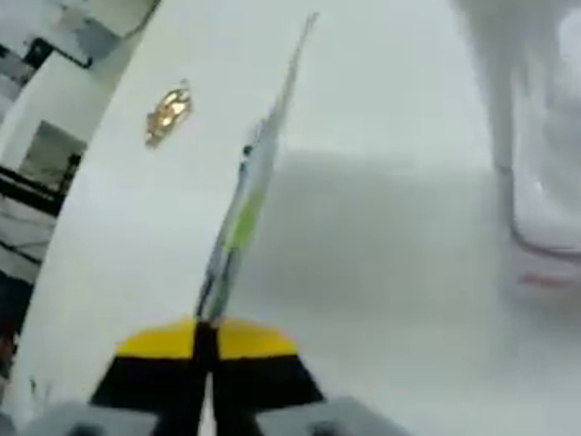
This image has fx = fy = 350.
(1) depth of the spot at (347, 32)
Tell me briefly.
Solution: The z-distance from the camera to the spot at (347, 32) is 22.0 cm.
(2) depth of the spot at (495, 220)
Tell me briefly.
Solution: The z-distance from the camera to the spot at (495, 220) is 13.3 cm.
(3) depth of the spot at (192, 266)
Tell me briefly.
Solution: The z-distance from the camera to the spot at (192, 266) is 22.8 cm.
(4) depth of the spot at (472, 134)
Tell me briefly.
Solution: The z-distance from the camera to the spot at (472, 134) is 15.0 cm.
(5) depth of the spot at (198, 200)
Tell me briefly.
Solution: The z-distance from the camera to the spot at (198, 200) is 24.9 cm.
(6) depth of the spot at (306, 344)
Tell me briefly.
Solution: The z-distance from the camera to the spot at (306, 344) is 16.4 cm.
